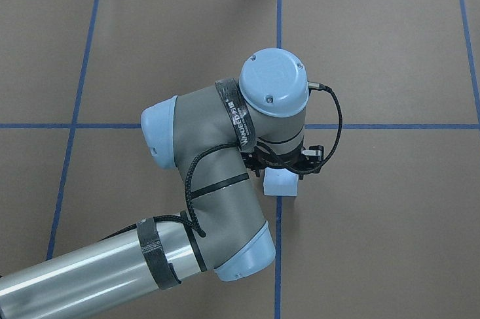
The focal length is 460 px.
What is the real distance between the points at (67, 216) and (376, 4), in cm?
76.8
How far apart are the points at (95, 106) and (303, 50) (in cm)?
43.8
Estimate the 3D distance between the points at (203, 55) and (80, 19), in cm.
28.4
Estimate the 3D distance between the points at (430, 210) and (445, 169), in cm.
9.0
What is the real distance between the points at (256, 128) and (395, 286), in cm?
42.1
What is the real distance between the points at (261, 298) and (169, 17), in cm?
62.7
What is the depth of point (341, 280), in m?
0.793
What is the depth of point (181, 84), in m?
0.934
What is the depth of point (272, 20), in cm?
98.8
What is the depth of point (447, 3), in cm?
101.7
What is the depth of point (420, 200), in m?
0.851
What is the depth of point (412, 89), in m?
0.932
